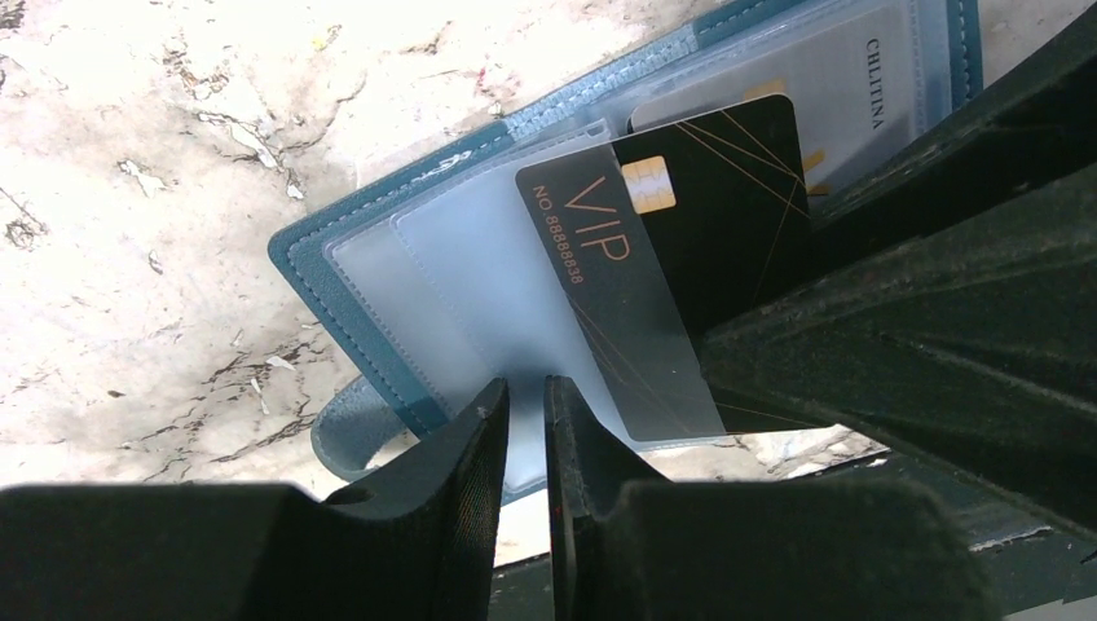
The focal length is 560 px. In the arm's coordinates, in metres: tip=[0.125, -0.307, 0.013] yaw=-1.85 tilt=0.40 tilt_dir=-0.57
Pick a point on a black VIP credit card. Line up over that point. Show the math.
Black VIP credit card: at (668, 210)
Going straight down, the gripper lands at: (526, 387)
Error right in the image ≈ 0.029 m
Error up in the image ≈ 0.051 m
Image right, in the arm's axes = (cos(yaw), sin(yaw)) = (cos(-1.85), sin(-1.85)) = (-0.276, -0.961)
Image up, in the arm's axes = (-sin(yaw), cos(yaw)) = (0.961, -0.276)
Move = error right × image right + error up × image up = 0.029 × (-0.276, -0.961) + 0.051 × (0.961, -0.276) = (0.041, -0.042) m
New position = tip + move = (0.125, -0.307) + (0.041, -0.042) = (0.166, -0.349) m
Distance to move = √(0.041² + (-0.042)²) = 0.059 m
Lined up before moving (within 0.02 m)? 0.059 ≥ 0.02, so no
